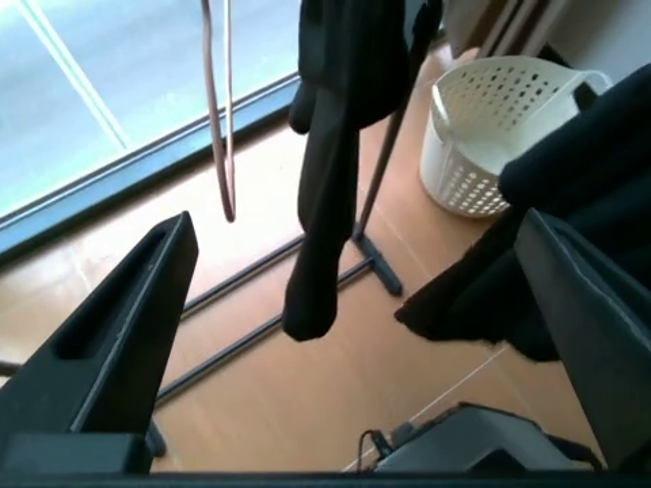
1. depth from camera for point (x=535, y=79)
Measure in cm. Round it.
Approx. 117 cm.
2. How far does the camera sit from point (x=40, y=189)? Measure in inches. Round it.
Approx. 46 in.
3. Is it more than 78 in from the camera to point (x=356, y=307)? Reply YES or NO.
NO.
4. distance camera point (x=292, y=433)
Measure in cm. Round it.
Approx. 109 cm.
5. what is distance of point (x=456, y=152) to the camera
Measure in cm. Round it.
Approx. 110 cm.
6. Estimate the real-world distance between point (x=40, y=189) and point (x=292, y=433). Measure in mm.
Approx. 918 mm.
